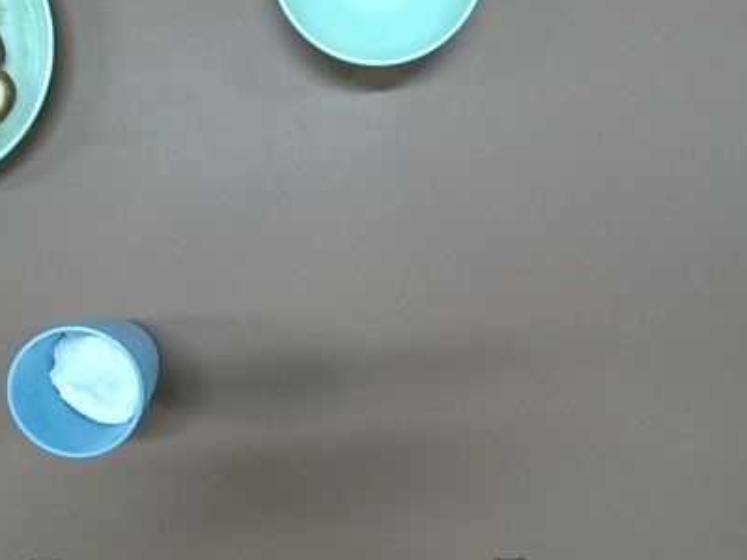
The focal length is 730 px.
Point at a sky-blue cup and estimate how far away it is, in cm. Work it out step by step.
Location: (66, 434)
Endpoints: (6, 389), (154, 389)
Size in pixels = 154 - 6 = 148 px
Real size ≈ 8.8 cm
Distance = focal length × real size / size in pixels = 730 × 8.8 / 148 = 43.4 cm
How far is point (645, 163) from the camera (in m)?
0.52
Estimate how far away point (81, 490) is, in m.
0.54
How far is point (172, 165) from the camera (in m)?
0.51
